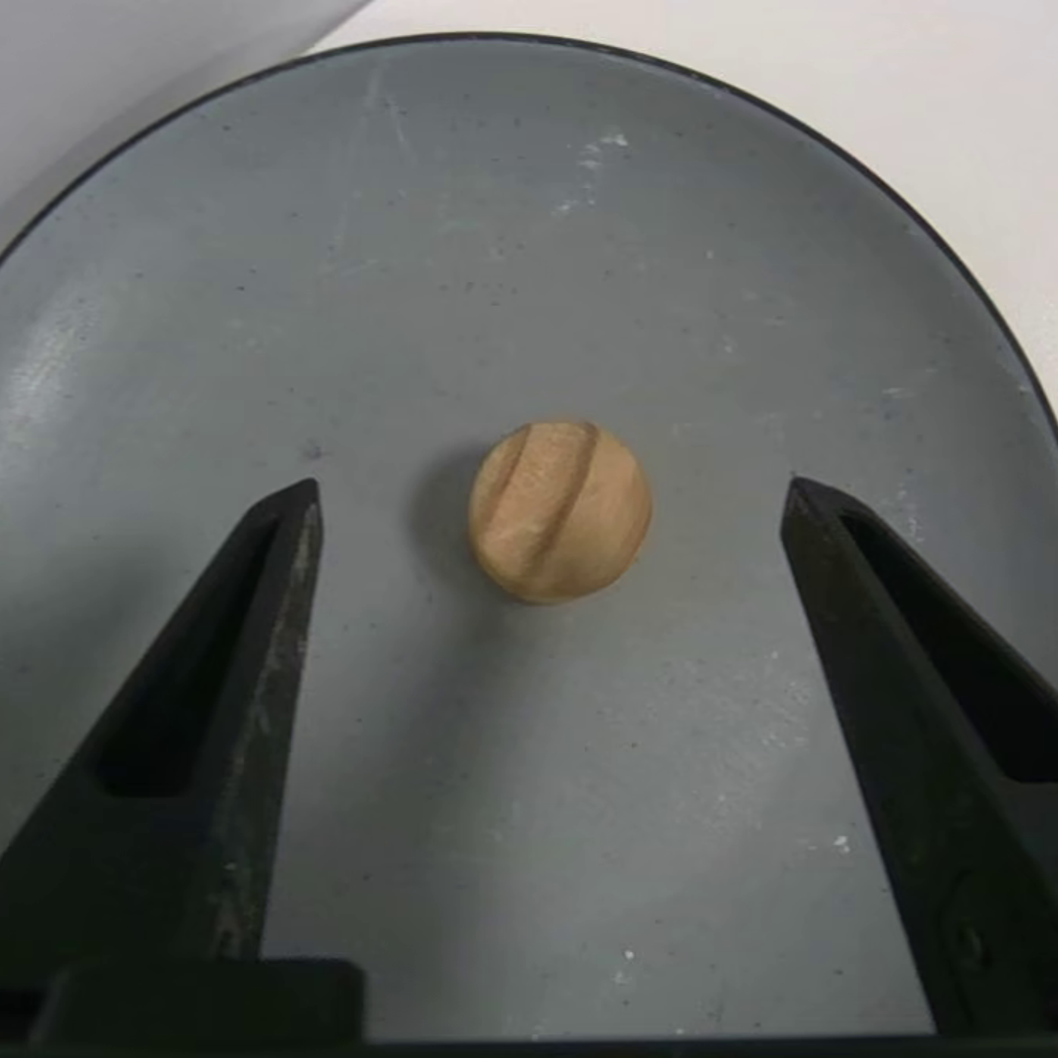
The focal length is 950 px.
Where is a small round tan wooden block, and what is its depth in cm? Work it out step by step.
Position in the image: (560, 487)
Edge pixels: (469, 512), (651, 512)
Span in pixels = 651 - 469 = 182 px
Physical span ~ 3.6 cm
Distance from the camera = focal length * physical span / span in pixels = 950 * 3.6 / 182 = 18.8 cm
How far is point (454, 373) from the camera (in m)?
0.205
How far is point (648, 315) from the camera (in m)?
0.205
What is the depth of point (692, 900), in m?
0.182
